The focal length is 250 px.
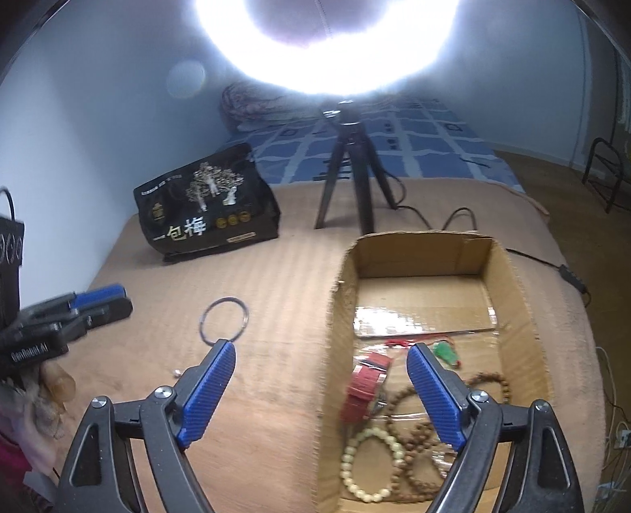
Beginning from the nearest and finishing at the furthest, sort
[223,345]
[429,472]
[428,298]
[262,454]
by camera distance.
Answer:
[223,345] → [429,472] → [262,454] → [428,298]

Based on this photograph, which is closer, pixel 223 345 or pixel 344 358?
pixel 223 345

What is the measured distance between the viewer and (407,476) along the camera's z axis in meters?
0.130

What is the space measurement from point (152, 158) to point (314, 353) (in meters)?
0.793

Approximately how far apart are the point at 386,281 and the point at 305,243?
141mm

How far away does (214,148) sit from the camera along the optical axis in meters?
0.947

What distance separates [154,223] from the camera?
36.2 cm

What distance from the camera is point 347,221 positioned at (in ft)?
1.269

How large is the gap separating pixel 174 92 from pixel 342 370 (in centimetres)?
101.2

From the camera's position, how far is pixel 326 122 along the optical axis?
2.786 feet

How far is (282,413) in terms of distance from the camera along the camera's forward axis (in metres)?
0.203

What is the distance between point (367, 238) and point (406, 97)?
4.120ft

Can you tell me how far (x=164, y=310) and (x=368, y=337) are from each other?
303 mm

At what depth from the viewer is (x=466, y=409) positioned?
0.194 feet

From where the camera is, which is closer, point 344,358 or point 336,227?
point 344,358

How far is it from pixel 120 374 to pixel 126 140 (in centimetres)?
65.8

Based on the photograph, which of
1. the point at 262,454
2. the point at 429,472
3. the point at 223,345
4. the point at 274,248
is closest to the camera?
the point at 223,345

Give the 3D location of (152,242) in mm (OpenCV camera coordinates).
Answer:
(-287, -30, 373)

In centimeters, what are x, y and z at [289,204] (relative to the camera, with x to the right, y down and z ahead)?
(-4.8, -9.5, 45.2)

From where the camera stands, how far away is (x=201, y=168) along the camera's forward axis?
323mm

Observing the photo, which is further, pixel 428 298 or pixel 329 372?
pixel 428 298

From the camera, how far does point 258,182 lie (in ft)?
1.113

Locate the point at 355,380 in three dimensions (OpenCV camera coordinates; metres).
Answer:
(0.029, 0.088, 0.160)
